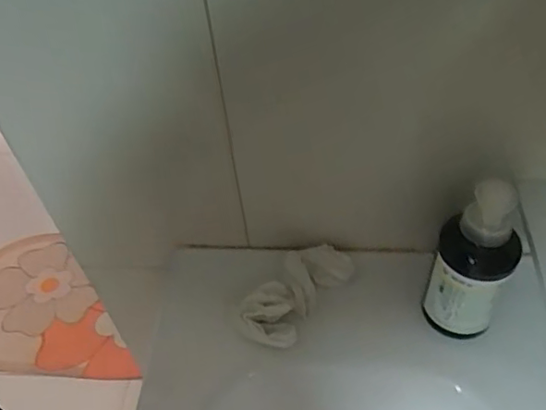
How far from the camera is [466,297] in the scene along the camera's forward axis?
1.664 feet

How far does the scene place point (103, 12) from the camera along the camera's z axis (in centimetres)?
45.1

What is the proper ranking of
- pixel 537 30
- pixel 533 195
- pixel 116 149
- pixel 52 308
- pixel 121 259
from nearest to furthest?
pixel 537 30
pixel 533 195
pixel 116 149
pixel 121 259
pixel 52 308

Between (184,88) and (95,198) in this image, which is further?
(95,198)

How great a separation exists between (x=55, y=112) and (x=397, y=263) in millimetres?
393

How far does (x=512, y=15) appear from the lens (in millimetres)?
432

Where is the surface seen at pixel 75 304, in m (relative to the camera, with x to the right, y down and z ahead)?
(-0.504, 0.254, 1.446)

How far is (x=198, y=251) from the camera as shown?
0.660 metres

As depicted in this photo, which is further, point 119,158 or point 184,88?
point 119,158

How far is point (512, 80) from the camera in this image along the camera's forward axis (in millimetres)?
499

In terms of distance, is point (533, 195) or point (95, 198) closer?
point (533, 195)

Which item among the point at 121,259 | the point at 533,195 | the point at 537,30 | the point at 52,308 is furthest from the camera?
the point at 52,308

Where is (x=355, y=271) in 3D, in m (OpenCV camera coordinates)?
(0.090, 0.072, 0.610)

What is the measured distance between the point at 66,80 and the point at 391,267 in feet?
1.258

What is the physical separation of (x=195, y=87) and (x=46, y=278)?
1090 millimetres

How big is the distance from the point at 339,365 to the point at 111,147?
0.340 meters

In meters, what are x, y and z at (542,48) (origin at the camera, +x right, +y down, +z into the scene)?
(0.225, -0.130, 0.461)

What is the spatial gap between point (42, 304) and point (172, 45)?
115.5 cm

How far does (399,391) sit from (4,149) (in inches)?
64.32

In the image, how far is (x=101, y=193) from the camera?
66.4 cm

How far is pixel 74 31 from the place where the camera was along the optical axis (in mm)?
483

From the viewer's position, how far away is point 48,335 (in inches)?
56.26

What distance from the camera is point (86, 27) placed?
1.560ft
